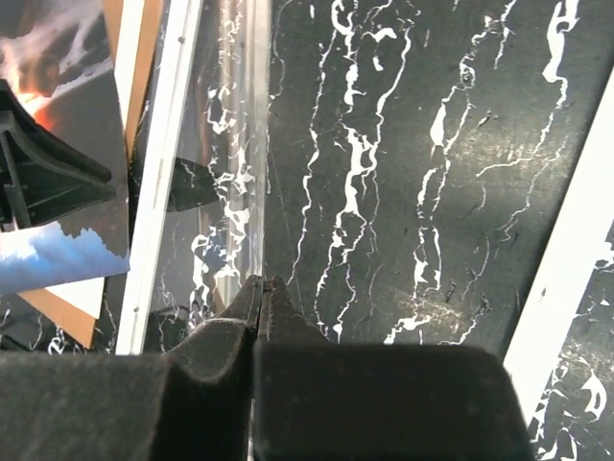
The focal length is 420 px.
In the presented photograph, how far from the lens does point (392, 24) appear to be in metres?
0.296

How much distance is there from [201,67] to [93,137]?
15.1cm

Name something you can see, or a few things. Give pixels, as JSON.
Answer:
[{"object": "clear pane", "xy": [262, 144]}]

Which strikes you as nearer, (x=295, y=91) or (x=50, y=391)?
(x=50, y=391)

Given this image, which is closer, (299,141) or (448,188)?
(448,188)

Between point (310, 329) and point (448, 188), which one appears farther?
point (448, 188)

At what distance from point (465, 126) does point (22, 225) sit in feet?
1.150

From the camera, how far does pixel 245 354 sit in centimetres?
7.8

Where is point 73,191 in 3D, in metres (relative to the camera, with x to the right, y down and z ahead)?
(-0.203, -0.034, 0.350)

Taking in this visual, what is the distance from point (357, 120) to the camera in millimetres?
312

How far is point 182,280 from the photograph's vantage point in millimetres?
393

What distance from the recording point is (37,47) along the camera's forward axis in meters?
0.453

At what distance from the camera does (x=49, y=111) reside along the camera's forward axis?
453mm

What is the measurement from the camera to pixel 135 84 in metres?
0.396

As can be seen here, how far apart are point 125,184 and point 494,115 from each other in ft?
1.074

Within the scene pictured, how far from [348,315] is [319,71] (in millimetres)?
189

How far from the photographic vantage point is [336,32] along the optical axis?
31.3cm

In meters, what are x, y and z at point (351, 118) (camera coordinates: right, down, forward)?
(0.033, -0.083, 0.313)
